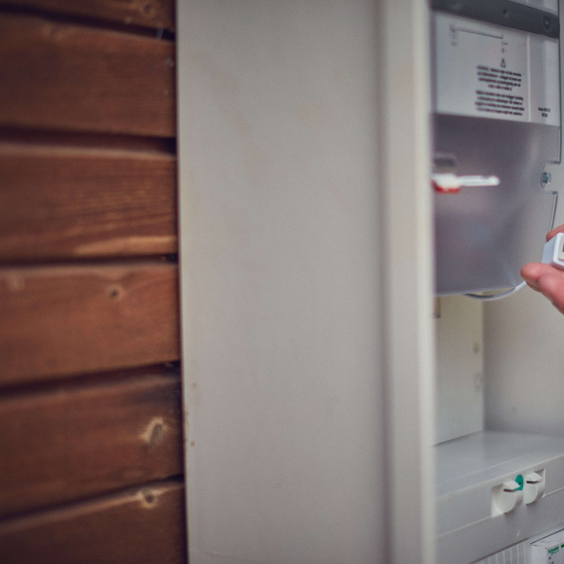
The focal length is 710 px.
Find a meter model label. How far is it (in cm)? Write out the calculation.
Position in the image: (495, 72)
Edges: (435, 49), (559, 96)
Apparent size = sqrt((559 - 435)^2 + (96 - 49)^2) = 133 px
Actual size: about 10.5 cm
Depth = focal length * actual size / apparent size = 710 * 10.5 / 133 = 56.1 cm
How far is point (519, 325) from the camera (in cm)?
71.4
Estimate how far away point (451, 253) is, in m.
0.57
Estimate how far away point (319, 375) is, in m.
0.45
